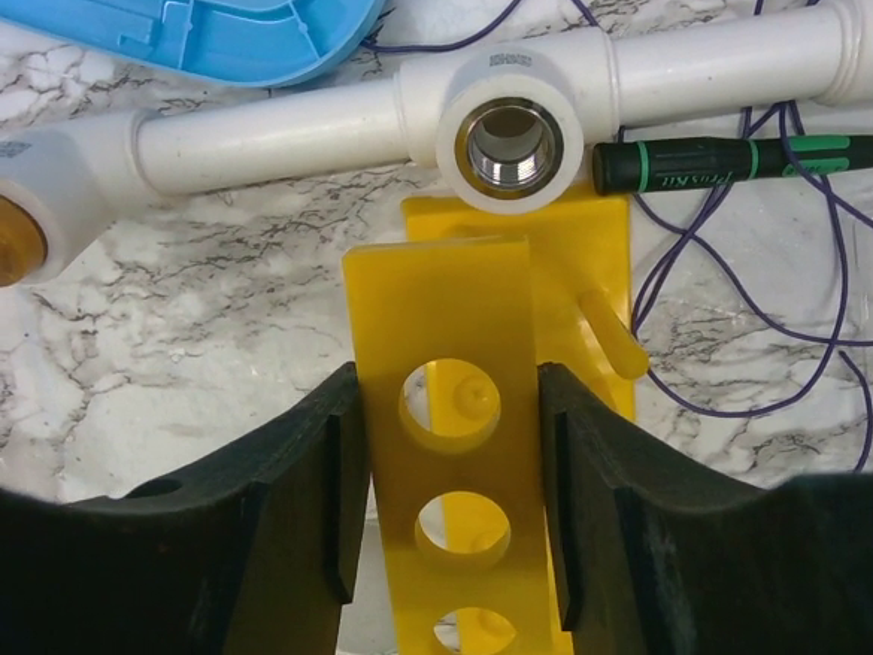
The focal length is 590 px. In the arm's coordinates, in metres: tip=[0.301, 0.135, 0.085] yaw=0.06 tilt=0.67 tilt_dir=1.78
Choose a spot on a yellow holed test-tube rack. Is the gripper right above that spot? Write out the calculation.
Yellow holed test-tube rack: at (493, 296)
Spot straight below the gripper: (488, 313)
Gap right in the image ≈ 0.012 m
Gap up in the image ≈ 0.025 m
Image right, in the arm's axes = (cos(yaw), sin(yaw)) = (cos(0.06), sin(0.06)) = (0.998, 0.060)
Image up, in the arm's axes = (-sin(yaw), cos(yaw)) = (-0.060, 0.998)
Move = gap right · image right + gap up · image up = 0.012 · (0.998, 0.060) + 0.025 · (-0.060, 0.998) = (0.010, 0.026) m
New position = tip + move = (0.301, 0.135) + (0.010, 0.026) = (0.311, 0.161) m
Length of the move = √(0.010² + 0.026²) = 0.028 m
Lined up (within 0.02 m)? 0.028 ≥ 0.02, so no
